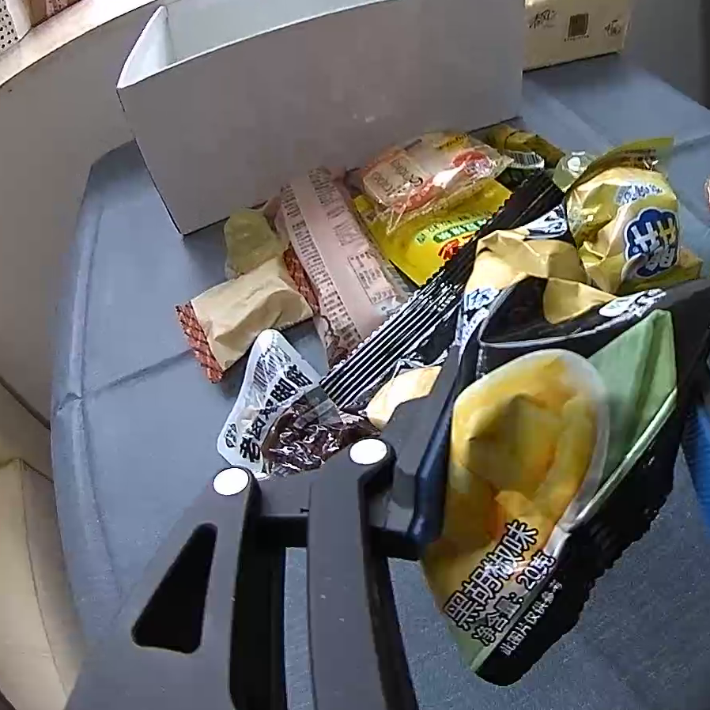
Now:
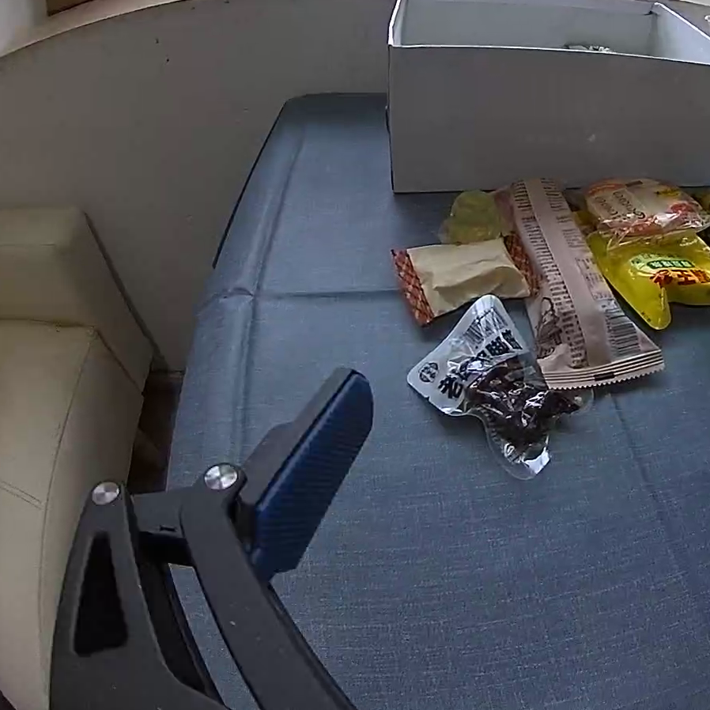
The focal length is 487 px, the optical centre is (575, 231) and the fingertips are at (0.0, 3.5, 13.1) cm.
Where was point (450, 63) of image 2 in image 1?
[191, 77]
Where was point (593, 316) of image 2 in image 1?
[374, 323]
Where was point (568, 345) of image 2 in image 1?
[358, 364]
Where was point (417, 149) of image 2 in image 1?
[183, 182]
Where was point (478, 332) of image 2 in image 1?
[262, 377]
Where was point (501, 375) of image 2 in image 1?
[290, 424]
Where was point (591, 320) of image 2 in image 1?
[373, 329]
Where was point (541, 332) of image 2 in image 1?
[330, 356]
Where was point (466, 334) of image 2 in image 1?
[254, 383]
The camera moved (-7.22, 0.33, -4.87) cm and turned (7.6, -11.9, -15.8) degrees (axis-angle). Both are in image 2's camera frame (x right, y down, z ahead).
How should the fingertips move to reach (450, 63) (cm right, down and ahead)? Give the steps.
Same point in image 1: (191, 77)
Lens distortion: too large to triangulate
Depth by eye ≈ 30.9 cm
Right of the camera ≈ -8.5 cm
Down from the camera ≈ -11.4 cm
From the fingertips = (right, down, depth) − fingertips = (-8.5, -11.4, 30.9) − (0.0, 3.5, 13.1) = (-8.5, -14.9, 17.8) cm
Is that point where the fingertips would close? no
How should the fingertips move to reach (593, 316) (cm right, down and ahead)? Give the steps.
Same point in image 1: (374, 323)
Lens distortion: too large to triangulate
Depth by eye ≈ 27.4 cm
Right of the camera = (x − centre x) × depth / focal length = (593 − 575) × 27.4 / 487 = 1.0 cm
Down from the camera = (y − centre y) × depth / focal length = (316 − 231) × 27.4 / 487 = 4.8 cm
From the fingertips = (right, down, depth) − fingertips = (1.0, 4.8, 27.4) − (0.0, 3.5, 13.1) = (1.0, 1.3, 14.3) cm
Is that point where the fingertips would close? no
